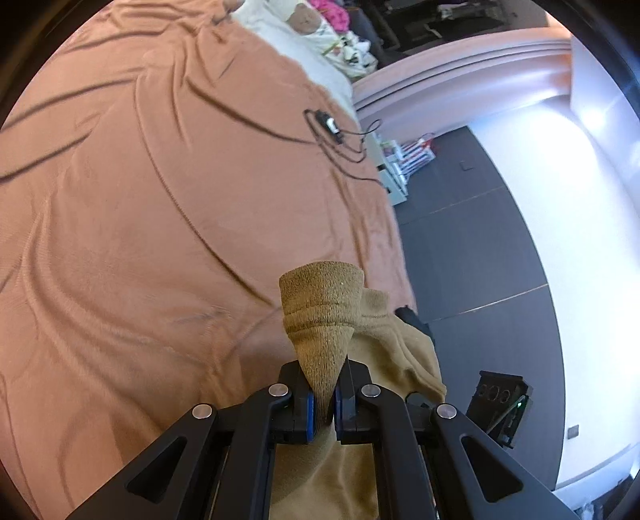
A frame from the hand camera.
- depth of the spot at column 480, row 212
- 134.8 centimeters
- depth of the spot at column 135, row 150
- 16.9 centimeters
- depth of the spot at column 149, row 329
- 14.7 centimeters
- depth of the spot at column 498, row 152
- 132.5 centimeters
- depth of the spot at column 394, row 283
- 62.0 centimeters
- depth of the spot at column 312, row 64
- 73.3 centimeters
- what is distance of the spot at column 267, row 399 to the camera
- 7.5 centimeters
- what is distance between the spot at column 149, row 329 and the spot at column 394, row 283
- 56.8 centimeters
